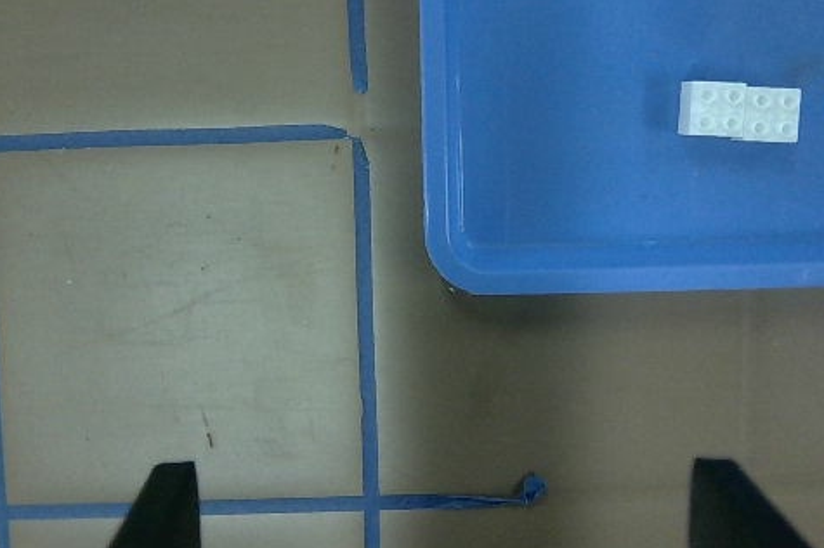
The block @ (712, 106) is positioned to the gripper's right.
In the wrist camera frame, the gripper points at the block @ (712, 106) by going up.
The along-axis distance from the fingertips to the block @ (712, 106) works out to 32.8cm.
